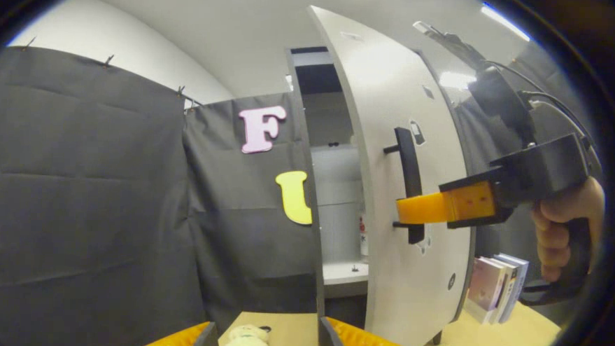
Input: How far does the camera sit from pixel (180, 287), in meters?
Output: 0.962 meters
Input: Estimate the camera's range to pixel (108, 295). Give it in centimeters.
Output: 53.1 centimeters
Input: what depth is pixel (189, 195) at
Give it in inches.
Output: 51.0 inches
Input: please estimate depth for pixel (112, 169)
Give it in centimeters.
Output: 76.4 centimeters
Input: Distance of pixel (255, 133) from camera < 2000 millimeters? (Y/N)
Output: Y
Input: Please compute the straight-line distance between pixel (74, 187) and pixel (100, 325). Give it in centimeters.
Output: 71.4 centimeters
